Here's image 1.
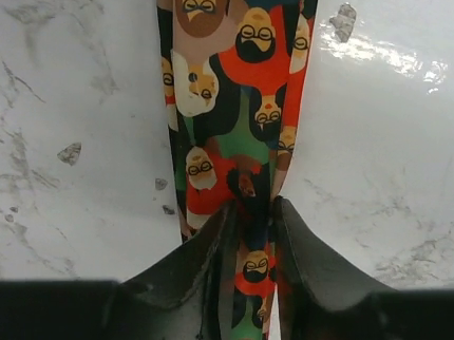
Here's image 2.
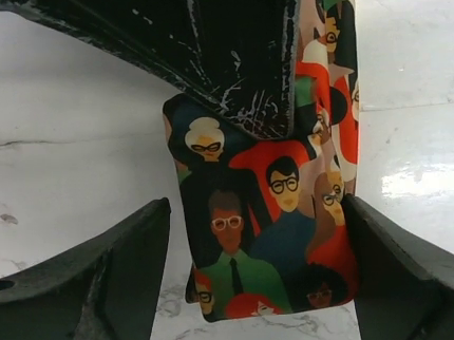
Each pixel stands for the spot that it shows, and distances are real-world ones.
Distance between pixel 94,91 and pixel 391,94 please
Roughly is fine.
11 cm
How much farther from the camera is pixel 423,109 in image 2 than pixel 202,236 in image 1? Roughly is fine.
3 cm
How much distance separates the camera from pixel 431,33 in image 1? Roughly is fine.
12 cm
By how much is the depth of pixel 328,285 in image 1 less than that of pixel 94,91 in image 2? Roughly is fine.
8 cm
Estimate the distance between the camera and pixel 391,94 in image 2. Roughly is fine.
14 cm
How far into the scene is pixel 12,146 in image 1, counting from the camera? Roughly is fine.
15 cm
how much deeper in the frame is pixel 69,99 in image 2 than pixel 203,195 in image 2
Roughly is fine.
4 cm
